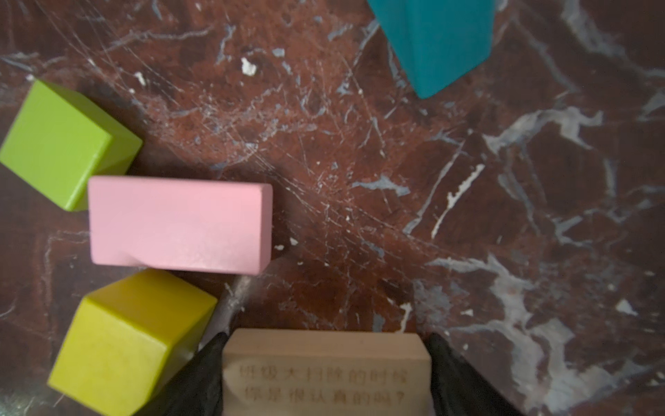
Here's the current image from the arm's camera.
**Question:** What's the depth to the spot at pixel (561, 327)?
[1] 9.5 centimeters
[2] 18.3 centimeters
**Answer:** [1]

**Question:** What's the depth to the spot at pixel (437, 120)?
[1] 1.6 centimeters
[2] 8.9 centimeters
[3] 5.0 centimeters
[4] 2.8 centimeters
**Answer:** [2]

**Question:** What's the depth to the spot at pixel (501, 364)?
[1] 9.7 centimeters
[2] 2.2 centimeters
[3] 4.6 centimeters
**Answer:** [1]

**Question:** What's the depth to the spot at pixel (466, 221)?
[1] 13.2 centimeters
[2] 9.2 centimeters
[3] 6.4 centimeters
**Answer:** [2]

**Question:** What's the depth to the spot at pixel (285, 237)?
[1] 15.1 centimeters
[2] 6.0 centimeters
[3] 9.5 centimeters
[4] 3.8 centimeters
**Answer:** [3]

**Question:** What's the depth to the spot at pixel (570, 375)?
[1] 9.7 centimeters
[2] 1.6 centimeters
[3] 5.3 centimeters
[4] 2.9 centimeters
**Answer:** [1]

